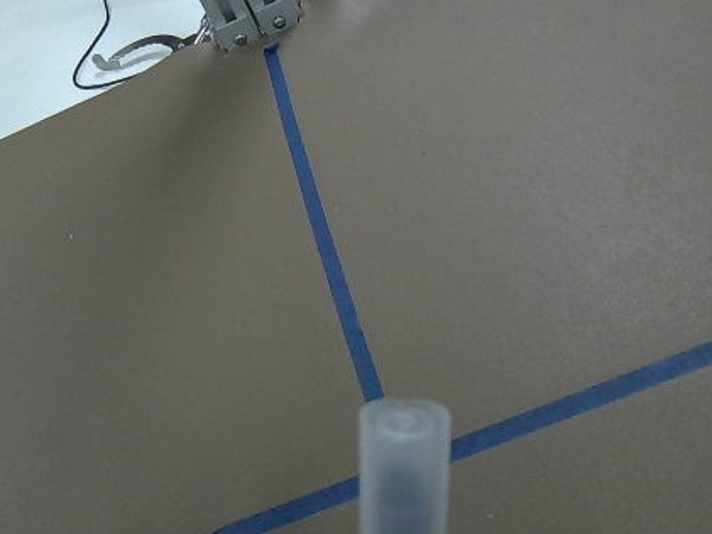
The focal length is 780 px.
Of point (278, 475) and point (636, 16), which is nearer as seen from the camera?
point (278, 475)

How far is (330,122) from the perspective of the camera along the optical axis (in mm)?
521

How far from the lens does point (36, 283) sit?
1.708 ft

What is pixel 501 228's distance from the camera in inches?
16.74

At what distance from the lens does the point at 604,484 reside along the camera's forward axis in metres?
0.332

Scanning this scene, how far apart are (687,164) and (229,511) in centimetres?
29.2

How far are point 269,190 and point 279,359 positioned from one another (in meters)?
0.129

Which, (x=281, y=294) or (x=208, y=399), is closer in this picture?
(x=208, y=399)

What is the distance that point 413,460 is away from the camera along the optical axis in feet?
0.427

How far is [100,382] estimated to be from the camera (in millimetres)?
451

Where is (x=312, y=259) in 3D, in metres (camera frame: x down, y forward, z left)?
(-0.005, 0.455, 0.026)

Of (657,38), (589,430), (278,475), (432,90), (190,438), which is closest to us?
(589,430)

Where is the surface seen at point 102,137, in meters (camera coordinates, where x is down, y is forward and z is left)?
(-0.100, 0.596, 0.197)

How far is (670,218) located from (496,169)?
10.0 centimetres

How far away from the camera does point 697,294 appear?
14.47 inches

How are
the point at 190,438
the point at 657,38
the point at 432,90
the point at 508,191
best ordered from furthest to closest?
the point at 432,90 → the point at 657,38 → the point at 508,191 → the point at 190,438

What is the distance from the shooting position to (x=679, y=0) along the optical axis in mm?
484

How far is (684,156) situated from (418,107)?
0.165 m

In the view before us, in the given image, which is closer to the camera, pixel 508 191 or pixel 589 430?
pixel 589 430

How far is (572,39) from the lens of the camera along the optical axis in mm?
493

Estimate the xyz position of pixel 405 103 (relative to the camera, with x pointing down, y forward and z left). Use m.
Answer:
(-0.107, 0.508, -0.032)

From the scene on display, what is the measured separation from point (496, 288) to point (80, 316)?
0.853 ft
